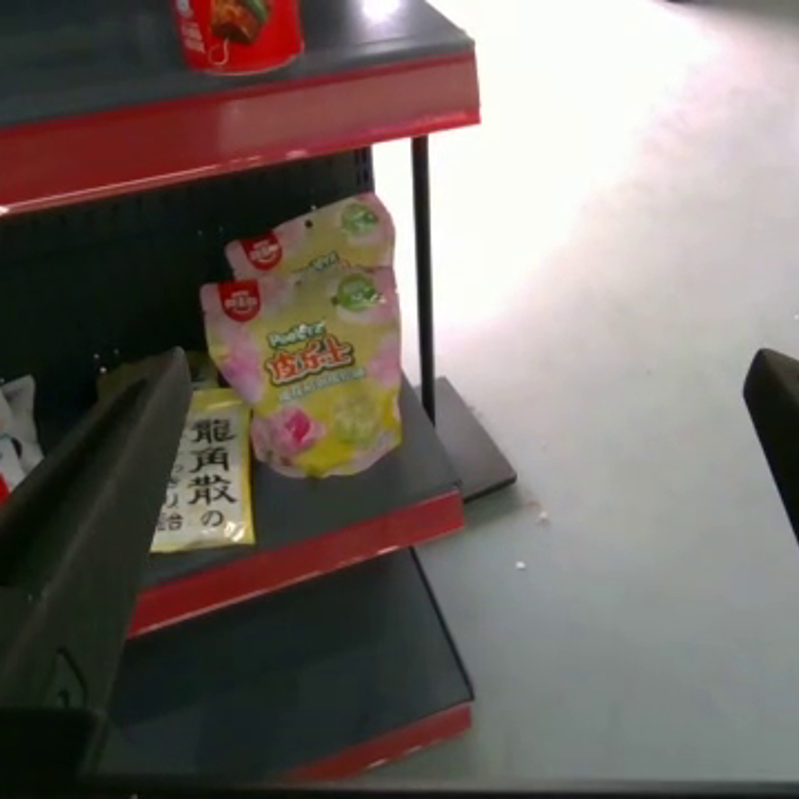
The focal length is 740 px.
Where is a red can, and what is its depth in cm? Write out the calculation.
Location: (240, 45)
Edges: (180, 37), (300, 37)
Apparent size = 300 − 180 = 120 px
True size ≈ 6.1 cm
Depth = focal length × true size ÷ apparent size = 740 × 6.1 ÷ 120 = 37.6 cm
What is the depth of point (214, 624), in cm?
104.3
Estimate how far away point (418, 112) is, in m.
0.413
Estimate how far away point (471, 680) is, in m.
1.120
